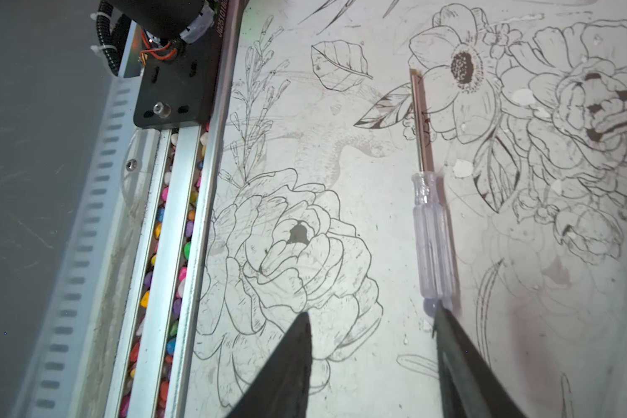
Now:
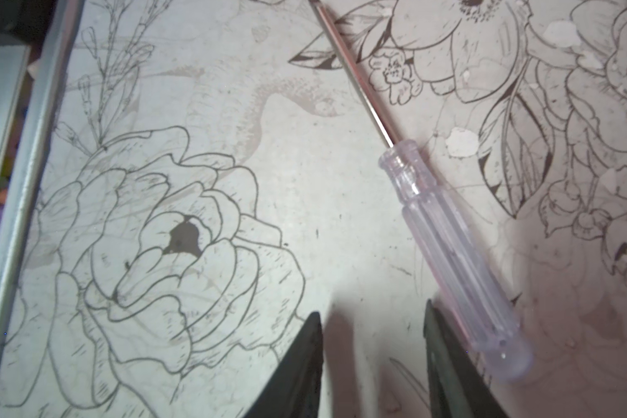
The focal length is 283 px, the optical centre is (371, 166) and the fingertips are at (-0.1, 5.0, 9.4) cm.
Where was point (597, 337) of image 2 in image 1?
[552, 283]
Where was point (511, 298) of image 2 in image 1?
[497, 262]
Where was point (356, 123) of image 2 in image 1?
[396, 160]
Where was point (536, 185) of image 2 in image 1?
[510, 192]
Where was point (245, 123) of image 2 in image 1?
[330, 164]
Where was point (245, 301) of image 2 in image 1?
[336, 269]
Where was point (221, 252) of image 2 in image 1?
[320, 241]
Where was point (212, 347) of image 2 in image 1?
[319, 297]
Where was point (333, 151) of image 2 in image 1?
[383, 178]
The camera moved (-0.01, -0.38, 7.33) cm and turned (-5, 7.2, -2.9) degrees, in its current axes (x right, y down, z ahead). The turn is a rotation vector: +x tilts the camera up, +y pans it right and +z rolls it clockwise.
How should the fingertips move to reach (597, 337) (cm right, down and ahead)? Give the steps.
Match in image 1: (552, 283)
Lens distortion: small
Corrected for the turn = (552, 283) rotated by (5, -7.2, 2.9) degrees = (496, 256)
Shift in x = 496 - 597 = -101 px
Pixels from centre = 496 - 371 = 125 px
Depth = (focal length * move right - pixels from centre * move ahead) / shift = (283 * (-0.01) - 125 * 7.33) / (-101) = (-2.83 - 916.25) / (-101) = -919.08 / (-101) = 9.1 cm
Right of the camera: about 7.3 cm
Down from the camera: about 5.2 cm
Offset = (right, down, depth) - fingertips = (7.3, 5.2, 9.1) - (-0.1, 5.0, 9.4) = (7.4, 0.2, -0.3) cm
Would closing now pinch that exact spot? no
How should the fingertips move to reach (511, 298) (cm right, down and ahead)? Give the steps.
Match in image 1: (497, 262)
Lens distortion: small
Corrected for the turn = (497, 262) rotated by (5, -7.2, 2.9) degrees = (450, 237)
Shift in x = 450 - 511 = -61 px
Pixels from centre = 450 - 371 = 79 px
Depth = (focal length * move right - pixels from centre * move ahead) / shift = (283 * (-0.01) - 79 * 7.33) / (-61) = (-2.83 - 579.07) / (-61) = -581.9 / (-61) = 9.5 cm
Right of the camera: about 4.7 cm
Down from the camera: about 4.2 cm
Offset = (right, down, depth) - fingertips = (4.7, 4.2, 9.5) - (-0.1, 5.0, 9.4) = (4.8, -0.8, 0.1) cm
Would closing now pinch that exact spot? maybe
